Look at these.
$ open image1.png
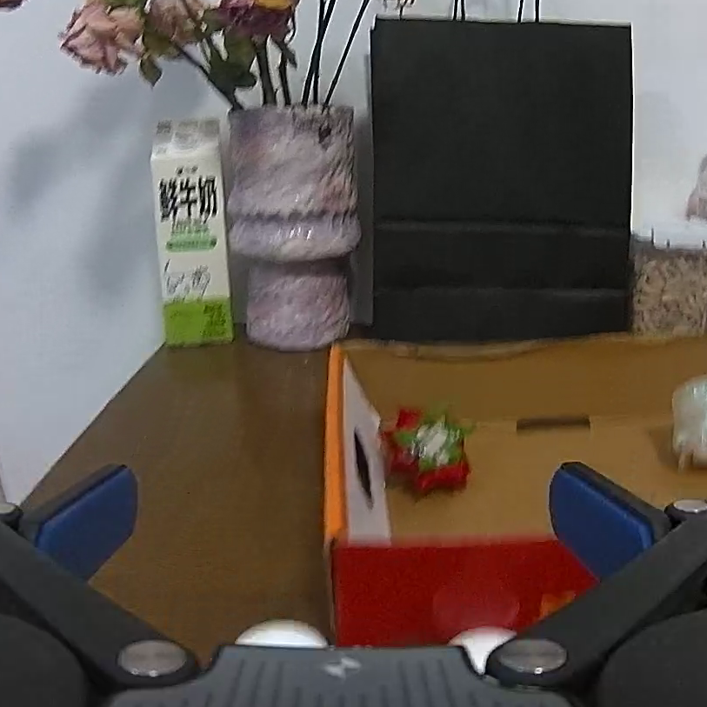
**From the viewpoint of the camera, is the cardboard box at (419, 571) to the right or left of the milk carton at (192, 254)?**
Right.

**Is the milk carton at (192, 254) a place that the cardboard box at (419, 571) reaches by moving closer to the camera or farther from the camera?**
Farther.

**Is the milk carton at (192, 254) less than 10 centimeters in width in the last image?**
Yes.

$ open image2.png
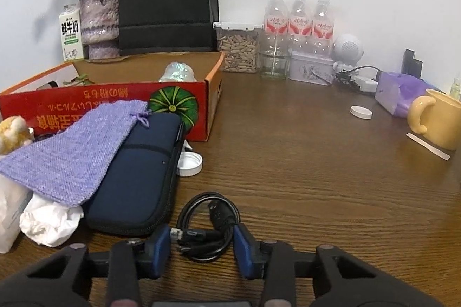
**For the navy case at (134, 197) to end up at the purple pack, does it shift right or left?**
Right.

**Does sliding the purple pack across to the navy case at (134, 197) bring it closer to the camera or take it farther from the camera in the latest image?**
Closer.

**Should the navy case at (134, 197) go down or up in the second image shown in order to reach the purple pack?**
Up.

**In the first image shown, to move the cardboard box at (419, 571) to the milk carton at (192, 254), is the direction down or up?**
Up.

